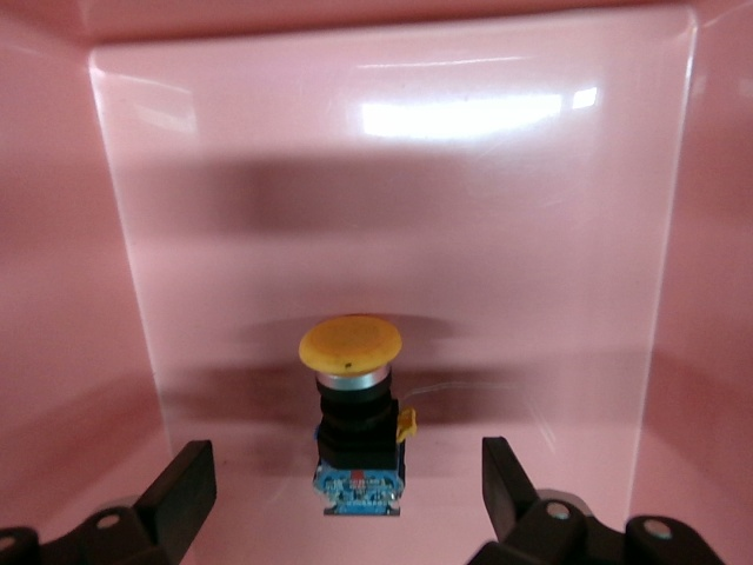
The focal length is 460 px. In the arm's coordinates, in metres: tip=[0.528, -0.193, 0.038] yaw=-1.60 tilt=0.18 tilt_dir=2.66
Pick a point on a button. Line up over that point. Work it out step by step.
Button: at (354, 412)
Going straight down, the gripper lands at: (353, 432)
Error right in the image ≈ 0.001 m
Error up in the image ≈ 0.008 m
Image right, in the arm's axes = (cos(yaw), sin(yaw)) = (cos(-1.60), sin(-1.60)) = (-0.029, -1.000)
Image up, in the arm's axes = (-sin(yaw), cos(yaw)) = (1.000, -0.029)
Move = error right × image right + error up × image up = 0.001 × (-0.029, -1.000) + 0.008 × (1.000, -0.029) = (0.008, -0.001) m
Goal = tip + move = (0.528, -0.193) + (0.008, -0.001) = (0.536, -0.194) m
Length of the move = √(0.008² + (-0.001)²) = 0.008 m
Lined up to begin with (within 0.02 m)? 0.008 < 0.02, so yes
